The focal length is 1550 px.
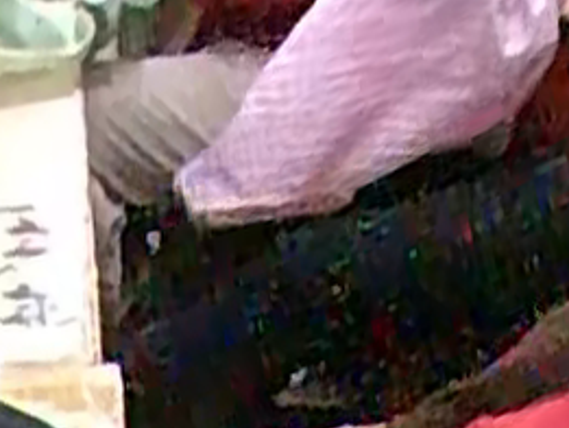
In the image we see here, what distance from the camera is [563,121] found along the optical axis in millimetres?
1613

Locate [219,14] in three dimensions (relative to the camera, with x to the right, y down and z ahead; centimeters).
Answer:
(-7.9, -24.2, 187.5)

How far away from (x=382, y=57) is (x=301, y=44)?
8.5 cm

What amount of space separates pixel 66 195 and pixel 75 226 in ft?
0.17

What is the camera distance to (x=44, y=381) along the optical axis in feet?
2.25

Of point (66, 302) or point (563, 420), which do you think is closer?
point (563, 420)

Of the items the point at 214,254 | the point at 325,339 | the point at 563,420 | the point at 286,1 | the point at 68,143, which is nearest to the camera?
the point at 563,420

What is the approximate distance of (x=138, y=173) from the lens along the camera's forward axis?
1.67 meters

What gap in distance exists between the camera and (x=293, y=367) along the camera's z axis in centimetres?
179.4

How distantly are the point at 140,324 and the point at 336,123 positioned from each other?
0.33 m

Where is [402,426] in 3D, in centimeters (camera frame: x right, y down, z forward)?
(10.3, 18.8, 138.6)

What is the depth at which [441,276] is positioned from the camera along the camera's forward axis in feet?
5.83

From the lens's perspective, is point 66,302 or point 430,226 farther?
point 430,226

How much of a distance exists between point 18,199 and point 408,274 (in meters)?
0.87

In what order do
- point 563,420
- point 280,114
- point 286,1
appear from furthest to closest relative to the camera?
point 286,1
point 280,114
point 563,420

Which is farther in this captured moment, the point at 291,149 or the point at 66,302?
the point at 291,149

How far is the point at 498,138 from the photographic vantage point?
1592 millimetres

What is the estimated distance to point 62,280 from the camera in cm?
82.6

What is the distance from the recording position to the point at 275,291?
1.68 m

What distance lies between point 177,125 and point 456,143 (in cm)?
32.9

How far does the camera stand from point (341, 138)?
4.901 feet

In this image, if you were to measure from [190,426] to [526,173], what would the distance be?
18.16 inches

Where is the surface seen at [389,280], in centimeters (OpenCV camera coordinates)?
(11.6, 7.4, 174.7)
